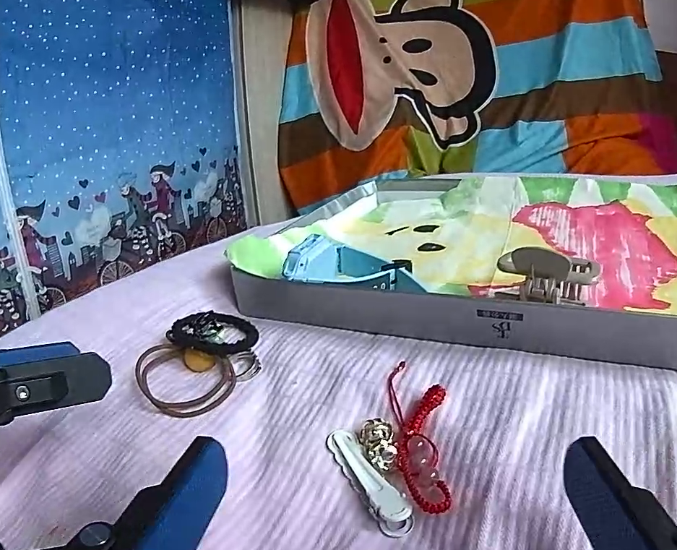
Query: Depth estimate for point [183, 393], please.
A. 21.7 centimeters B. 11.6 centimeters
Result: A.
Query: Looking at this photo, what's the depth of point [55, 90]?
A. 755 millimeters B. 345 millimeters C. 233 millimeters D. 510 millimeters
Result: A.
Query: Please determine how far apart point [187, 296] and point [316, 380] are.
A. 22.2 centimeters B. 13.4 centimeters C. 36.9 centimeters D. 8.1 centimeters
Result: B.
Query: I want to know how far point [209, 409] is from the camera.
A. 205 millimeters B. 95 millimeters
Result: A.
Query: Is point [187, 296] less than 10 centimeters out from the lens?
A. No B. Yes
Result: A.
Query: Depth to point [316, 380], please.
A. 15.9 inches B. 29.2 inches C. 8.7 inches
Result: C.
